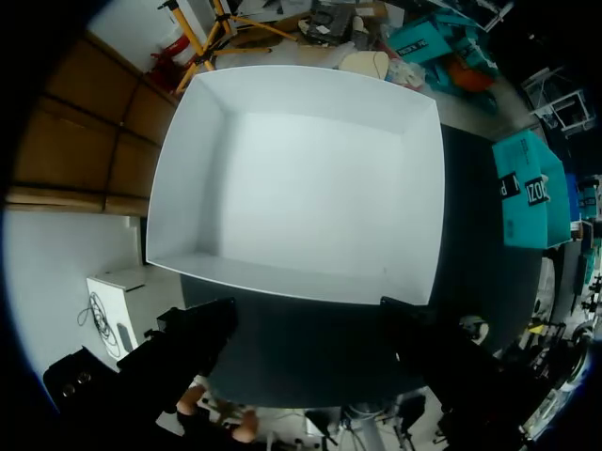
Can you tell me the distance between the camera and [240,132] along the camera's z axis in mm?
338

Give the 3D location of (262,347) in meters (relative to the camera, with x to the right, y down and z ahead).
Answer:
(-0.088, 0.233, 0.346)

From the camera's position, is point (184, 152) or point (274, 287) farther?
point (184, 152)

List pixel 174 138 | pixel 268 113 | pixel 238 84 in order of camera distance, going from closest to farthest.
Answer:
pixel 174 138, pixel 238 84, pixel 268 113

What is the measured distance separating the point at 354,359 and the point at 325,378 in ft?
0.26

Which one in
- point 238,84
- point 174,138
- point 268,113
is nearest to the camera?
point 174,138

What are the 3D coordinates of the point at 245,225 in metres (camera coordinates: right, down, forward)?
(-0.107, -0.012, 0.341)

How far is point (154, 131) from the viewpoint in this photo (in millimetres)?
833

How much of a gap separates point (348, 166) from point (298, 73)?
184mm

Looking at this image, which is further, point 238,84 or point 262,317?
point 262,317

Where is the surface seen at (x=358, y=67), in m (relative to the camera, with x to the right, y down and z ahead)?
(0.340, -1.075, 0.932)

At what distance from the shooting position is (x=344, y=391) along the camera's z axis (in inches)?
13.65

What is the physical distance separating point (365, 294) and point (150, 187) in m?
1.30

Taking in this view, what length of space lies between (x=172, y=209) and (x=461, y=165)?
0.58 meters

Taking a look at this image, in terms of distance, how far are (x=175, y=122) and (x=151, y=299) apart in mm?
1292

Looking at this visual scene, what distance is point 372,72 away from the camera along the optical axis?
929mm

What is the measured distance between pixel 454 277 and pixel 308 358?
14.14 inches

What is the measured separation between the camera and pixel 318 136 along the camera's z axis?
33.7 centimetres

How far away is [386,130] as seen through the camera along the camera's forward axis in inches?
13.10

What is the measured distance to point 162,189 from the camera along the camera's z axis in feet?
0.73

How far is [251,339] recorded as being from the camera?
1.135 ft

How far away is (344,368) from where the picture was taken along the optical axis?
346 millimetres

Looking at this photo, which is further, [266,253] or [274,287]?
[266,253]
